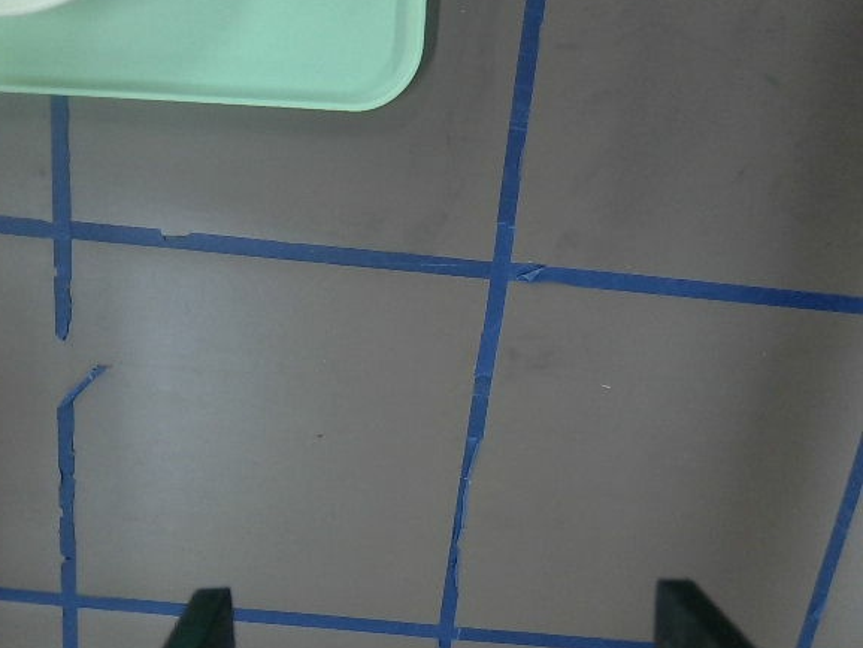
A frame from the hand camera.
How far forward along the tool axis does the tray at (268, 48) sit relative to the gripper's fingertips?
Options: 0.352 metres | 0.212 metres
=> 0.212 metres
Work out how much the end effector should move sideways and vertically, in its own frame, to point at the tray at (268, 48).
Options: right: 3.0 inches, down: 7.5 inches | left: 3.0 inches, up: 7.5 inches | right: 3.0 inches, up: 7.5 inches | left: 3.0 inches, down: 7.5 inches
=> left: 3.0 inches, up: 7.5 inches
